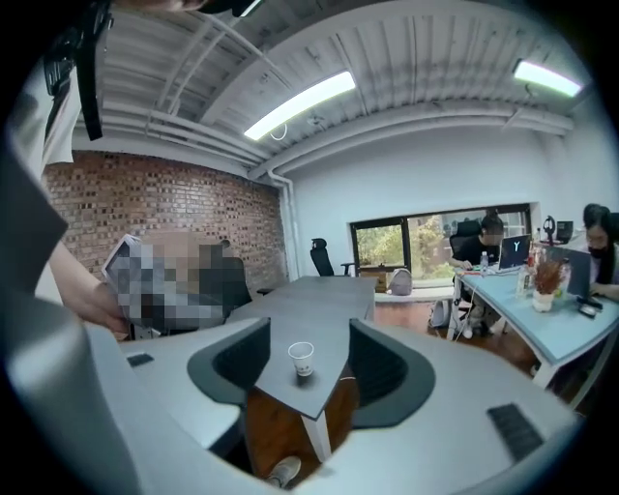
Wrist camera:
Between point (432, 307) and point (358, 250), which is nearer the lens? It looks like point (432, 307) is nearer.
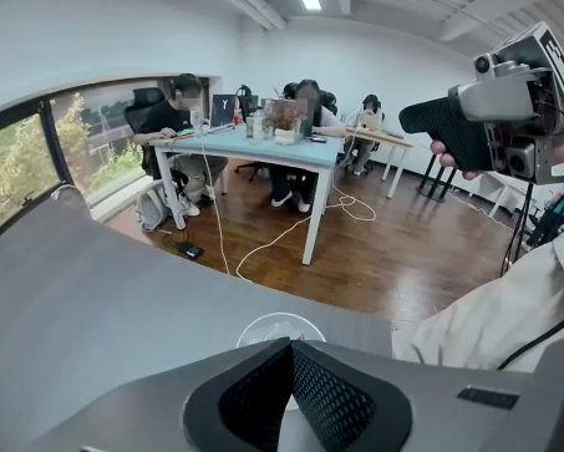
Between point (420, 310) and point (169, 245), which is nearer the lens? It looks like point (420, 310) is nearer.
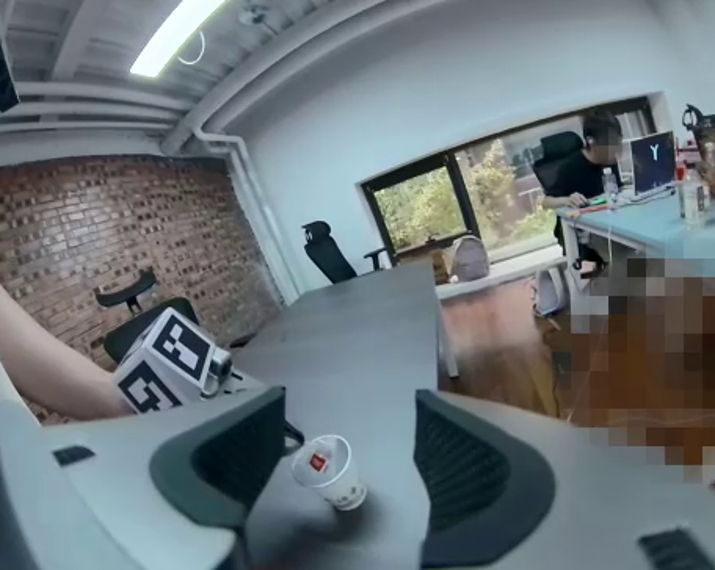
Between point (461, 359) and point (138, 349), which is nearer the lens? It looks like point (138, 349) is nearer.
